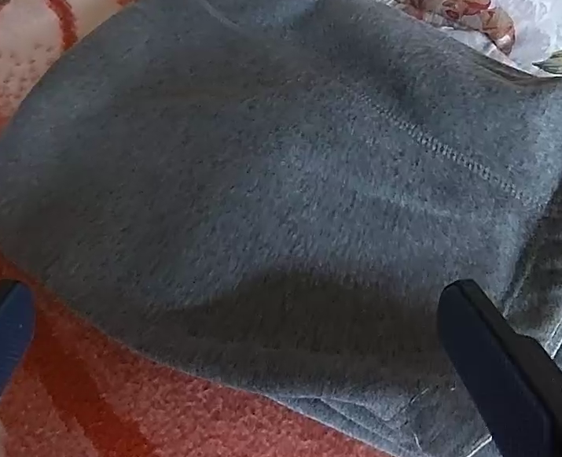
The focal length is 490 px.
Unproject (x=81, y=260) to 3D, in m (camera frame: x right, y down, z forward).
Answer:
(-0.092, 0.017, 0.212)

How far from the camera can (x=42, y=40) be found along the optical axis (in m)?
0.38

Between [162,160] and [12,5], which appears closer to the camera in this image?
[162,160]

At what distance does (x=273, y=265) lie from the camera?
0.668 feet

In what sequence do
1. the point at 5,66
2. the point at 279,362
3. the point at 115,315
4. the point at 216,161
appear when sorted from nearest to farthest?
the point at 279,362
the point at 115,315
the point at 216,161
the point at 5,66

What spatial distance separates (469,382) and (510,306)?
0.09 metres

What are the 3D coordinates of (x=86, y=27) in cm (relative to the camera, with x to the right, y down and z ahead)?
(-17.2, -17.4, 37.6)

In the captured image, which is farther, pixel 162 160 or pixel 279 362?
pixel 162 160

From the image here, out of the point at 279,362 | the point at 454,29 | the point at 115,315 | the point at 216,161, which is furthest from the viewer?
the point at 454,29

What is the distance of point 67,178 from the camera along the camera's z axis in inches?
9.31

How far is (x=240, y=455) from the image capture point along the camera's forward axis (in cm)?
20.1

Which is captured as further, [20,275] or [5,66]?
[5,66]

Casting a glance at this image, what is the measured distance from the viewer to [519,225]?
0.19 m

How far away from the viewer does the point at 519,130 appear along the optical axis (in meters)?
0.18

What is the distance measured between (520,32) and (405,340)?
0.742ft

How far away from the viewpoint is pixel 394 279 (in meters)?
0.19

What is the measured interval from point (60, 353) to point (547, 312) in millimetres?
224

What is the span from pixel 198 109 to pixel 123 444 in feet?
0.57

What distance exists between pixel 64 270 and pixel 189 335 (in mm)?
69

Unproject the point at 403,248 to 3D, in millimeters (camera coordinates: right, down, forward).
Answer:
(50, 9, 195)

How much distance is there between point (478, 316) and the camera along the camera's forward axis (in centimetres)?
9.5

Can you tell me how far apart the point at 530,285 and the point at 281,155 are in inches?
4.87

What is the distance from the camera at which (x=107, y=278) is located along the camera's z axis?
0.21 m
